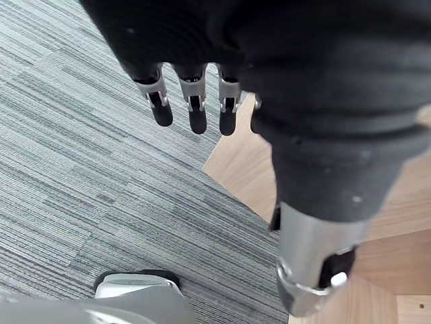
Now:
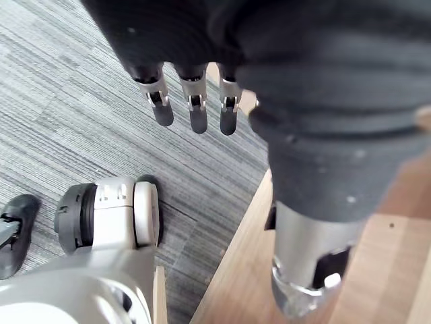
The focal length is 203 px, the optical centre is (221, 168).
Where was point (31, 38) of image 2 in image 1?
[69, 182]
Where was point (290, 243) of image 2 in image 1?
on the gripper
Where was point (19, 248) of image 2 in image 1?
out of view
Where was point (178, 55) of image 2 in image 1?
on the gripper
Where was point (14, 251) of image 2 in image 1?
out of view
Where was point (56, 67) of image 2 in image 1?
[93, 206]
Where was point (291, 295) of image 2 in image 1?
on the gripper
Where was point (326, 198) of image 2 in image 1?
on the gripper
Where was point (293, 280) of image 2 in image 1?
on the gripper
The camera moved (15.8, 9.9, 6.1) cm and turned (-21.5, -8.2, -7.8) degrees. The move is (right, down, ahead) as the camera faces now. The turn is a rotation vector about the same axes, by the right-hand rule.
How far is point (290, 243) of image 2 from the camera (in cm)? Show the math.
Same point in image 1: it moves with the camera, so can't triangulate
Estimated depth ≈ 6.2 cm
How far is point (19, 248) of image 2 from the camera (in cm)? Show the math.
Same point in image 1: out of view, so can't triangulate
Estimated depth ≈ 44.3 cm
